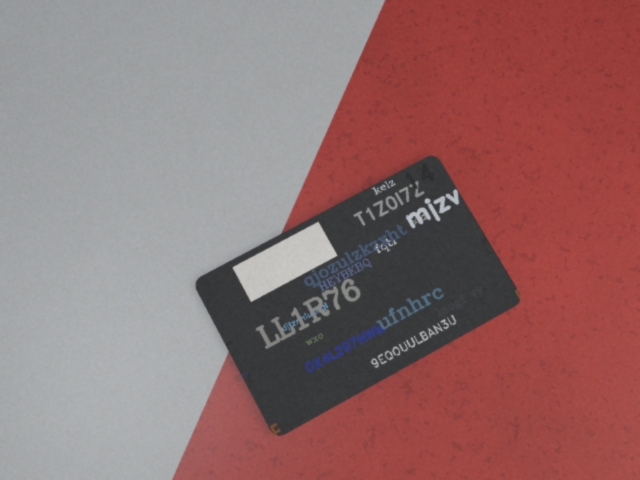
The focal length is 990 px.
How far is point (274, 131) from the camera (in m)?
0.312
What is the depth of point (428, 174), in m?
0.308
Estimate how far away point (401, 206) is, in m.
0.306
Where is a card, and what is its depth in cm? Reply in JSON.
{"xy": [356, 294], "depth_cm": 30.0}
